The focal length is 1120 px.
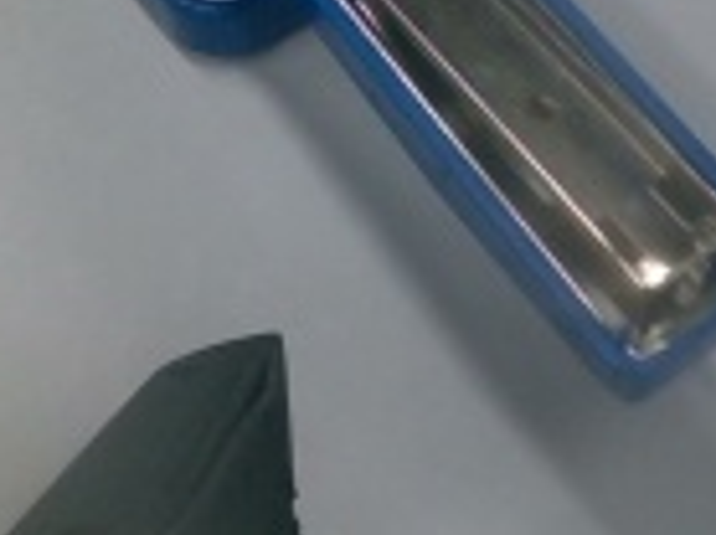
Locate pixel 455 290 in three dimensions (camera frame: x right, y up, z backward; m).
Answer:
(0.014, -0.003, -0.156)

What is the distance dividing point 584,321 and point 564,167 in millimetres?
17

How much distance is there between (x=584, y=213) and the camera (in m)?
0.117

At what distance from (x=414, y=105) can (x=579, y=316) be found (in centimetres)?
3.3

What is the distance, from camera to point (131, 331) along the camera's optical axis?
16.0 cm

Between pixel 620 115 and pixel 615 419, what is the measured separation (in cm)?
4.4

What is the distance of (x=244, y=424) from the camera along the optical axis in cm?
8.6

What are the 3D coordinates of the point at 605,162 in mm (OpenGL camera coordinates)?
(27, 11, -119)

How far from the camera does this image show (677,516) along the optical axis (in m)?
0.139

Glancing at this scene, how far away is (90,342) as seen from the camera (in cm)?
16.1

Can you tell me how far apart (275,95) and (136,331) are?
41 millimetres

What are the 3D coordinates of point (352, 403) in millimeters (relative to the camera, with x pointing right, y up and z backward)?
(0, -18, -152)

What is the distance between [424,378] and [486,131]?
4.0 cm

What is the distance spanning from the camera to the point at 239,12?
16.7cm

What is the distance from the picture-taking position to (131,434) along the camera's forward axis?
85mm

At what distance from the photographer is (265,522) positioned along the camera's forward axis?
0.294 ft

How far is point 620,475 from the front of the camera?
142 millimetres
